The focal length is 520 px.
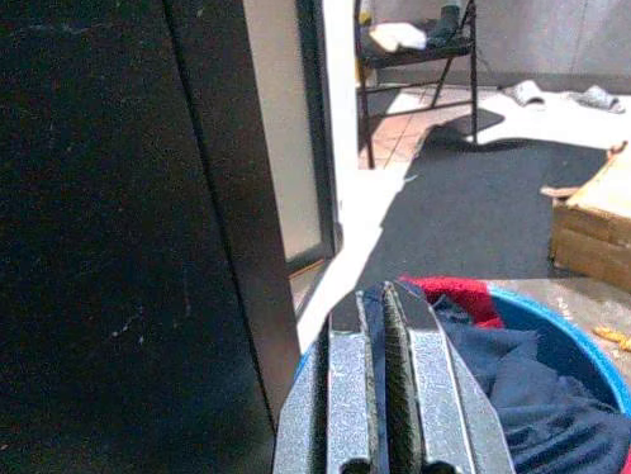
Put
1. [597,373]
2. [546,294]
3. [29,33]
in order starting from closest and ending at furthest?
[29,33]
[597,373]
[546,294]

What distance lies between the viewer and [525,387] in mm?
438

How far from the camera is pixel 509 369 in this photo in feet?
1.504

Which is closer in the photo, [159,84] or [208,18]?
[159,84]

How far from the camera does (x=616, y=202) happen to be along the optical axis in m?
1.245

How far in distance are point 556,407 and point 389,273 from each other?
101.5cm

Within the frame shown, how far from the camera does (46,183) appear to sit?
0.787 ft

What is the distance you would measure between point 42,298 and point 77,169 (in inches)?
2.57

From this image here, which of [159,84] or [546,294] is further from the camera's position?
[546,294]

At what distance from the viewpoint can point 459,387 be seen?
0.256 feet

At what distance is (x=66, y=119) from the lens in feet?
0.812

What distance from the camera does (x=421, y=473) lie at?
2.69 inches

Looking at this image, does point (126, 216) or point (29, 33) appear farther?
point (126, 216)

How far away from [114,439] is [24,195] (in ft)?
0.538

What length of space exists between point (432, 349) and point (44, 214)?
21.7 centimetres

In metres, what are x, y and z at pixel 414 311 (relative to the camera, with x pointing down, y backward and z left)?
(0.013, -0.094, -0.018)

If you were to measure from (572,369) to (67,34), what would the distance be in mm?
510

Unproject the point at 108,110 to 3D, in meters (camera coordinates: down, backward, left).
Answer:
(-0.067, -0.273, 0.110)

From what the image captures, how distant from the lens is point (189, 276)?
36.6cm

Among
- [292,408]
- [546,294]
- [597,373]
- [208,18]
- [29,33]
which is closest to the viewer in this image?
[292,408]

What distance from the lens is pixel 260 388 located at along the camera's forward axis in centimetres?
52.1

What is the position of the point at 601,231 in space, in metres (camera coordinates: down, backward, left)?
(-0.013, -1.241, -0.679)

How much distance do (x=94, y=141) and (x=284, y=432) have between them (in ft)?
0.768
